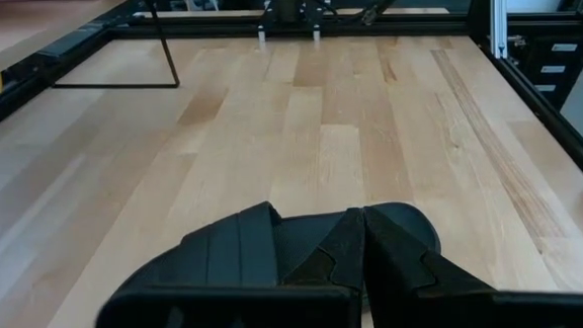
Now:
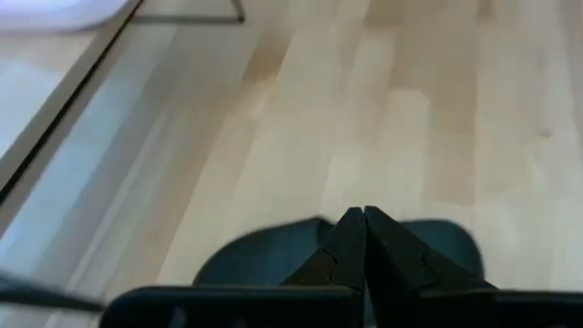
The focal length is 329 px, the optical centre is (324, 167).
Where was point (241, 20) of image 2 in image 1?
[175, 85]
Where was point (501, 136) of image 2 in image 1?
[423, 149]
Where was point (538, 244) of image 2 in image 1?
[477, 221]
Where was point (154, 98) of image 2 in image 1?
[72, 143]
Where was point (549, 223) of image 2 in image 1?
[480, 205]
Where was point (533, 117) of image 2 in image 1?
[444, 136]
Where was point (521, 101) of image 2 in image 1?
[432, 126]
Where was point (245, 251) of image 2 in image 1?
[184, 241]
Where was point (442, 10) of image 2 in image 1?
[356, 76]
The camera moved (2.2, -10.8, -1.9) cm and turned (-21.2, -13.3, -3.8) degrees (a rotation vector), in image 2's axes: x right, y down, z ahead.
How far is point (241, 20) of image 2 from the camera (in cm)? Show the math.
Same point in image 1: (175, 85)
Lens distortion: small
With the camera's turn undone = (175, 85) rotated by (21.2, 13.3, 3.8) degrees = (253, -61)
Shift in y = -61 - 20 = -81 px
Pixels from centre = -61 - 167 = -228 px
Depth = (focal length * move down - pixels from centre * move ahead) / shift = (329 * (-10.8) - (-228) * (-1.9)) / (-81) = (-3553.2 - 433.2) / (-81) = -3986.4 / (-81) = 49.2 cm
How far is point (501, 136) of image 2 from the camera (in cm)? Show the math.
Same point in image 1: (423, 149)
Lens distortion: small
With the camera's turn undone = (423, 149) rotated by (21.2, 13.3, 3.8) degrees = (536, 19)
Shift in y = 19 - 136 = -117 px
Pixels from centre = 19 - 167 = -148 px
Depth = (focal length * move down - pixels from centre * move ahead) / shift = (329 * (-10.8) - (-148) * (-1.9)) / (-117) = (-3553.2 - 281.2) / (-117) = -3834.4 / (-117) = 32.8 cm
